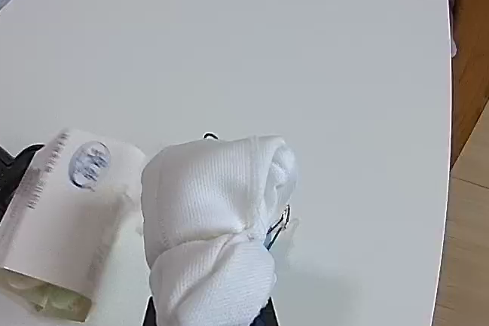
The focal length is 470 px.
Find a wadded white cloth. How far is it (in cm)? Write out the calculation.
Pixel: (212, 197)
Edges: (149, 265), (274, 265)
Span in pixels = 274 - 149 = 125 px
Real span ~ 3.1 cm
Depth = focal length * real span / span in pixels = 470 * 3.1 / 125 = 11.7 cm
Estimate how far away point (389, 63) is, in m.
0.269
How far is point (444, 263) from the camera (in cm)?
70.0
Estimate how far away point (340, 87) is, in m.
0.259
